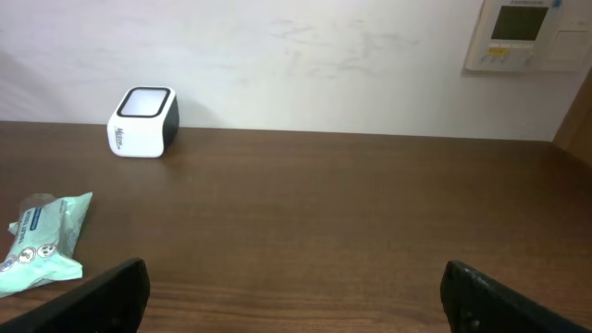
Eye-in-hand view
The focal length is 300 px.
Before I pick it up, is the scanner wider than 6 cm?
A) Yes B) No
A)
